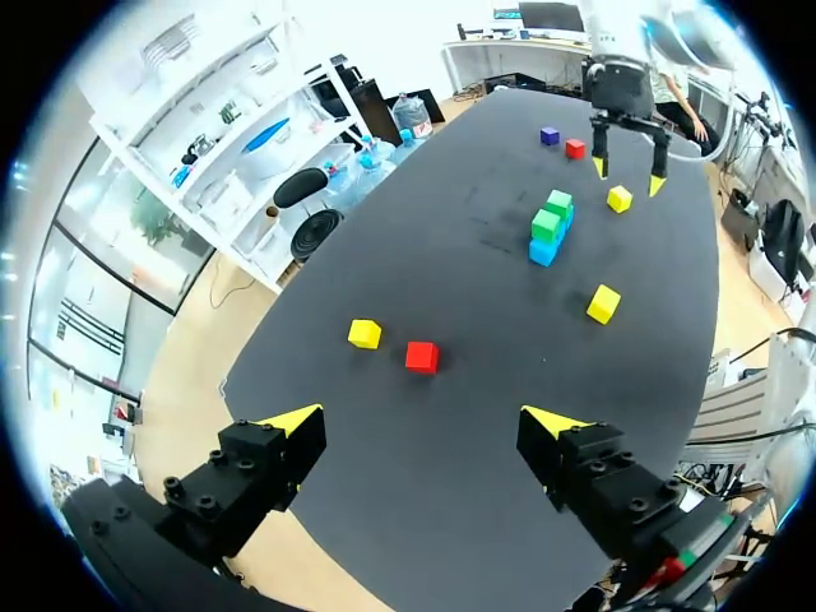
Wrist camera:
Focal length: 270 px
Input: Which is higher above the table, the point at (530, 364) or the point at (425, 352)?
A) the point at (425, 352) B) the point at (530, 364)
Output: A
